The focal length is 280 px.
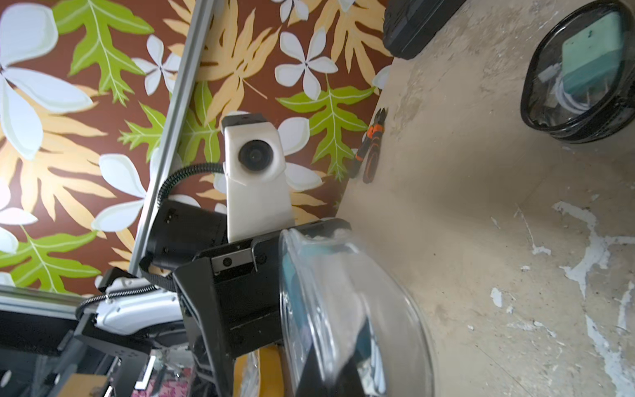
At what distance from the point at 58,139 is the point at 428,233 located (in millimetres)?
706

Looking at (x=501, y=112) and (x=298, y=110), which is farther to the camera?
(x=298, y=110)

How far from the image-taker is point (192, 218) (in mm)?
252

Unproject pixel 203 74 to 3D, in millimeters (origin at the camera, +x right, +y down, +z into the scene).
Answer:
(-240, -245, 596)

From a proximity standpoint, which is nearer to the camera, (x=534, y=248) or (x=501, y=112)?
(x=534, y=248)

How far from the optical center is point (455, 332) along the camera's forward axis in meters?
0.304

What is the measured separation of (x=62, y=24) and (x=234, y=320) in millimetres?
640

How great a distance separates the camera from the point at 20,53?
0.514 meters

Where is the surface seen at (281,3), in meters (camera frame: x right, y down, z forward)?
(-0.077, -0.390, 0.598)

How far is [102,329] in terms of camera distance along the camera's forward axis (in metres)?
0.375

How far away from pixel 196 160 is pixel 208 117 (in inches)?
3.69

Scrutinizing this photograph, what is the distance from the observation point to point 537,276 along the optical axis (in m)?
0.242

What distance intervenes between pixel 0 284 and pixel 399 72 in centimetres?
94.6

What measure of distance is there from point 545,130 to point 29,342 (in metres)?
1.072

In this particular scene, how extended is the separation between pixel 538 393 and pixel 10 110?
866mm

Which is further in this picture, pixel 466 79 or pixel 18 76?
pixel 18 76

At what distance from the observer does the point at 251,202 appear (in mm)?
193

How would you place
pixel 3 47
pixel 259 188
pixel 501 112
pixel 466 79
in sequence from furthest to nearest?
pixel 3 47 → pixel 466 79 → pixel 501 112 → pixel 259 188

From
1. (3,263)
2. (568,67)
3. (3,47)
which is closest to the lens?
(568,67)

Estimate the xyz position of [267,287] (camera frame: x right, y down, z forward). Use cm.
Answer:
(-3.5, 5.9, 20.0)

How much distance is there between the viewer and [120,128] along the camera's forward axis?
58.3 centimetres

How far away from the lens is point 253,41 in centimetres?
60.3

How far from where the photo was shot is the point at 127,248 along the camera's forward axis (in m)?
0.649
